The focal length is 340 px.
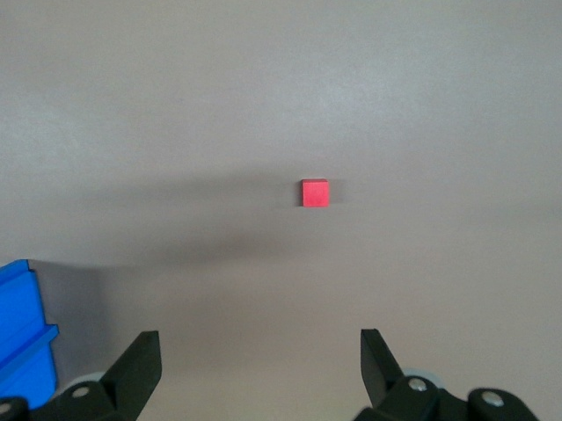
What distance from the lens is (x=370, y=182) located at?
50.2 cm

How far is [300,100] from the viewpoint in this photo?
0.48 metres

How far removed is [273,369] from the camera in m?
0.57

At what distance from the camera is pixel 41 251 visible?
1.761ft

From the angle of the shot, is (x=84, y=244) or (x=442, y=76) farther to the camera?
(x=84, y=244)

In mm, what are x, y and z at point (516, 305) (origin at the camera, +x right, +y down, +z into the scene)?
(378, 153, 538)

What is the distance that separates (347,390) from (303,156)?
1.335 ft

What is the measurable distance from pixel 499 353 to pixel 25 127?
0.82 meters

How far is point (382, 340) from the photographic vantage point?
13.3 centimetres

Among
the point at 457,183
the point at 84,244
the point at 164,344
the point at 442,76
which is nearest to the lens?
the point at 442,76

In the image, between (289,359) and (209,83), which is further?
(289,359)

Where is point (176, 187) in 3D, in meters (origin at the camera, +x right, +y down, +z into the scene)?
(-0.157, -0.034, 0.510)

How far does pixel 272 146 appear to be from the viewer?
494 mm

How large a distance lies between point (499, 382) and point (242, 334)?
444 millimetres

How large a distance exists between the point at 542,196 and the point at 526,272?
122 mm

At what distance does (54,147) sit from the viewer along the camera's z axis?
50.0cm

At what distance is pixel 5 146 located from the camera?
0.50 meters

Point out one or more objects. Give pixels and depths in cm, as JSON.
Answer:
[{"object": "red cube", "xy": [313, 192], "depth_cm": 47.4}, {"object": "blue bin", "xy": [22, 341], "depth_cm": 51.0}]
